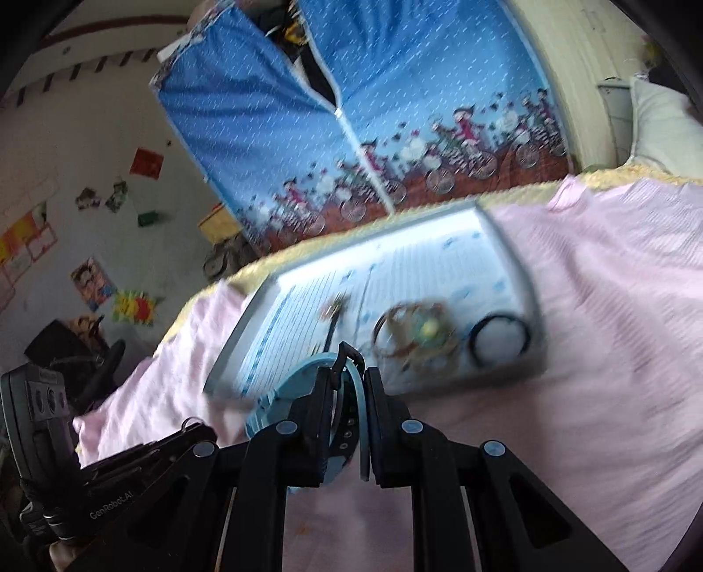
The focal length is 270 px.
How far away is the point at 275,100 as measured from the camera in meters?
0.803

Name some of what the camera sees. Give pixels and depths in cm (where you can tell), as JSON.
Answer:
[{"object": "blue watch", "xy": [303, 379], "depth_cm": 13.8}, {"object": "bracelets", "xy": [413, 335]}, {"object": "tray", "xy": [523, 273], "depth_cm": 18.6}, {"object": "black hoop", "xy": [499, 339]}]

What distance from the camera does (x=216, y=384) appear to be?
30.5cm

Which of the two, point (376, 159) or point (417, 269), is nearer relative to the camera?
point (417, 269)

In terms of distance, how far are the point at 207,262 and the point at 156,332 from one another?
903mm

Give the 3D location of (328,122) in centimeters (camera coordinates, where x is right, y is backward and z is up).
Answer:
(-7.0, -81.9, 67.1)

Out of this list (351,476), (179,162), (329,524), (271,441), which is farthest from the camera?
(179,162)

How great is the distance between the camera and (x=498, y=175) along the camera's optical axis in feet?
2.508

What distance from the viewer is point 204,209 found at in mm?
2293

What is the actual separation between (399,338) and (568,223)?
0.677ft

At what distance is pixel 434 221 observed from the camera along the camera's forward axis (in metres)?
0.338

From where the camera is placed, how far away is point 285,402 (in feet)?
0.465

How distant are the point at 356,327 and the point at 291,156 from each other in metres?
0.943

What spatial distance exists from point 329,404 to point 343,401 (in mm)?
21

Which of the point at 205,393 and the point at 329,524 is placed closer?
the point at 329,524

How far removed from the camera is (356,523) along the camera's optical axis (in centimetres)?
12.7

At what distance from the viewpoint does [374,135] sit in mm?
806

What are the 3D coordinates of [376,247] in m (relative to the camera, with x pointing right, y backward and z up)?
(0.042, -0.382, 0.085)
